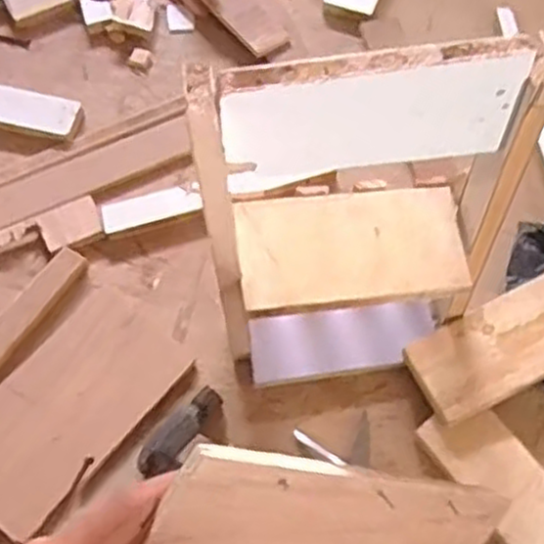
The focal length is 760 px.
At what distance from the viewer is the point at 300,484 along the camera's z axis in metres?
0.39

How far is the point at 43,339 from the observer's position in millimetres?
748

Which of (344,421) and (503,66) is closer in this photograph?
(503,66)

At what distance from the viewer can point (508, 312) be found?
711 millimetres

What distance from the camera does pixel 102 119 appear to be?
0.85m

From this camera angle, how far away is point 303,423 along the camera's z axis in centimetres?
71.1

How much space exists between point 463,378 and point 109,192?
0.41m

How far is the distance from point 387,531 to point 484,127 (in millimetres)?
249

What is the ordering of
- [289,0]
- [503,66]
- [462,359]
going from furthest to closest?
[289,0]
[462,359]
[503,66]

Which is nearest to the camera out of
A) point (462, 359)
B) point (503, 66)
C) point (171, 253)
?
point (503, 66)

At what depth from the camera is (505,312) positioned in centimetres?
71.1

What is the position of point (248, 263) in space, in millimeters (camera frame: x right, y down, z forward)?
(-18, -7, 586)

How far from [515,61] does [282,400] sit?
1.341 feet

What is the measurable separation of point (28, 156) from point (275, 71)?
0.51 meters

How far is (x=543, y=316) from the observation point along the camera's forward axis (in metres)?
0.71

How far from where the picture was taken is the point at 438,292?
58.5cm

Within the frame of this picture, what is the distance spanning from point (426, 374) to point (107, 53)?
21.06 inches

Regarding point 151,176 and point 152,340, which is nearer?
point 152,340

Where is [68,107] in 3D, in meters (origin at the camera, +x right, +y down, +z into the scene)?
(-0.229, -0.187, 0.858)

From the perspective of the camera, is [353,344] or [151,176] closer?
[353,344]

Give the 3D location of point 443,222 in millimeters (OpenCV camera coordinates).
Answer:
(139, -40, 607)

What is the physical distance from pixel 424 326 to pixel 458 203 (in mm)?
174

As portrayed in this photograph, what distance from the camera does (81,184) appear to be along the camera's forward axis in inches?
32.24
